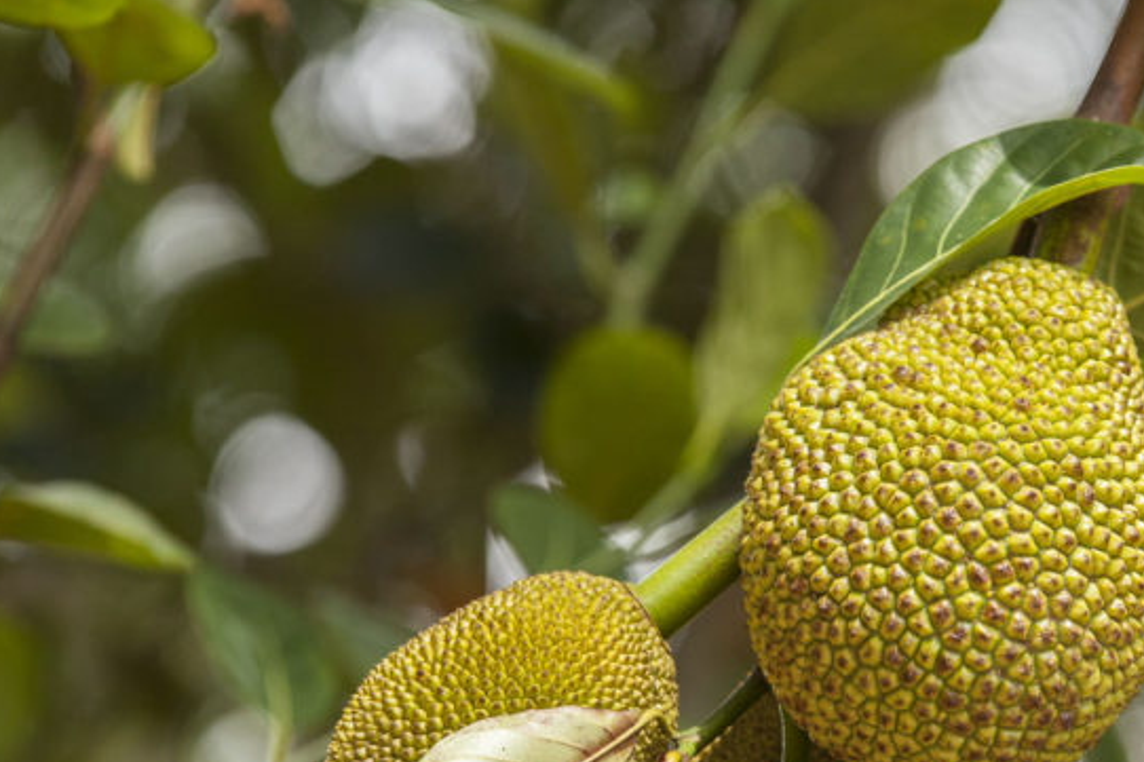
the fruit stem at 693,573 depth (centimeters): 95.6
the green leaf at 986,205 z-depth (centimeters): 93.8
dist the fruit stem at 693,573 to the jackfruit at 965,537 (centimeters): 13.4
viewer distance to the jackfruit at 965,537 (centimeters): 86.4
the surface at 997,554 z distance from camera (centimeters): 86.0
